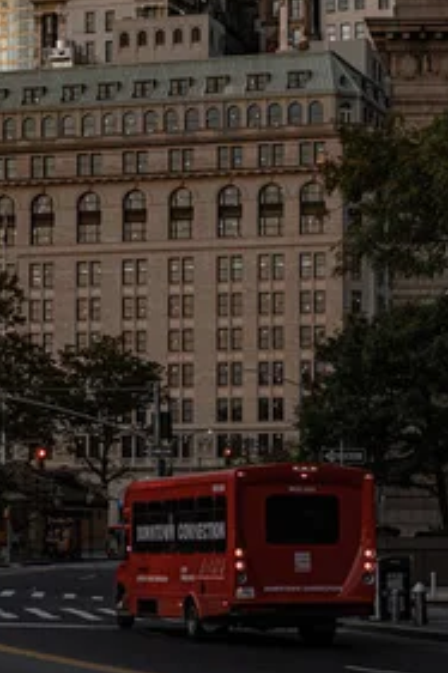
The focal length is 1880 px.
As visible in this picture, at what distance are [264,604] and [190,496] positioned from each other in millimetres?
3364

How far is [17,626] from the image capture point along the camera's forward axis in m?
36.1

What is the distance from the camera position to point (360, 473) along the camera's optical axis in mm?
32386

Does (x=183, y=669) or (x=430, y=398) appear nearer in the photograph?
(x=183, y=669)

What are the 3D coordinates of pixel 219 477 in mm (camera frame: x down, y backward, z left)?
(2424, -32218, 82)

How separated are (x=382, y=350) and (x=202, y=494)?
34.8 m

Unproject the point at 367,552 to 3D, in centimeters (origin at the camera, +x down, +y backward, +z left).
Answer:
(371, -3220, -247)

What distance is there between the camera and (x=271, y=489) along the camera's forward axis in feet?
105

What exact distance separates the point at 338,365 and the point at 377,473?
4334mm

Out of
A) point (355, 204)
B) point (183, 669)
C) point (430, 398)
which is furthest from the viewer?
point (430, 398)

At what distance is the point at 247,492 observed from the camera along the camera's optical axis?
31792 mm

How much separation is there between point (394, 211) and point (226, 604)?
25.0 ft

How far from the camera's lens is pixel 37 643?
30489 mm

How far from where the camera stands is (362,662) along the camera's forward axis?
2721cm

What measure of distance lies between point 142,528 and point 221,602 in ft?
16.9

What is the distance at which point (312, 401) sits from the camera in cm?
7340

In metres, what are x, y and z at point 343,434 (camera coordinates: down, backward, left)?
(3.58, -68.39, -4.36)

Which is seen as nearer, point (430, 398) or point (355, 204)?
point (355, 204)

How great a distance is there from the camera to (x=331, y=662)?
27.3 metres

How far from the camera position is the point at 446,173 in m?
26.4

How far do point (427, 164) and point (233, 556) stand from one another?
7934 mm

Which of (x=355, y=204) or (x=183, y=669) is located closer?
(x=183, y=669)

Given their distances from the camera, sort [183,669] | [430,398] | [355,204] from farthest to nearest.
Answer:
[430,398] > [355,204] > [183,669]
